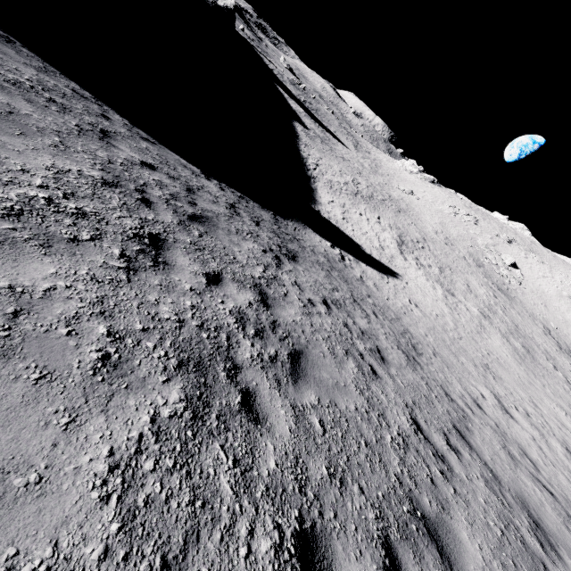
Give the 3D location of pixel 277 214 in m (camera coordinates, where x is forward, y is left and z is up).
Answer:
(15.09, 0.40, 3.75)

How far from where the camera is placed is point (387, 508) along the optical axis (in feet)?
10.6

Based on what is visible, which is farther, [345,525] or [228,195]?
[228,195]

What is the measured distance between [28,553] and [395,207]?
148ft

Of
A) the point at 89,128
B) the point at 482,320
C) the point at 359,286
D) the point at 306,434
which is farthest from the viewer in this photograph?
the point at 482,320

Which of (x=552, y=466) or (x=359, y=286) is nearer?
(x=552, y=466)

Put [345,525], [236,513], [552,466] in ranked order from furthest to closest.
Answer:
[552,466] → [345,525] → [236,513]

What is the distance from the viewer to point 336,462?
3242 mm

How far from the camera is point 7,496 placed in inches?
56.0

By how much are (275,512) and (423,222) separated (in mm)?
49228

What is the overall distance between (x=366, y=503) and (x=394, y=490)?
2.49ft

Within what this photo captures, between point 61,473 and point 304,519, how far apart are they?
74.2 inches

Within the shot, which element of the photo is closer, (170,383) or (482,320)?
(170,383)

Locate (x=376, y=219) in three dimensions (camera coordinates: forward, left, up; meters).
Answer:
(31.53, -10.00, 7.24)

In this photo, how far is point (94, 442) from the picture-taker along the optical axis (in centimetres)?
184

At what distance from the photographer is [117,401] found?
2129 millimetres

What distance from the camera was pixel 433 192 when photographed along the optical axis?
6438 centimetres

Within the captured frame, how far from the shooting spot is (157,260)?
157 inches

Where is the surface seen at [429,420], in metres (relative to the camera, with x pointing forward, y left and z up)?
(6.17, -3.11, -2.92)

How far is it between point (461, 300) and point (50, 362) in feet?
95.0

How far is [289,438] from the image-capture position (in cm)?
304

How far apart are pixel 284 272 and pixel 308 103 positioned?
6928 cm

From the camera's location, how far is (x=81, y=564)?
1.41 meters
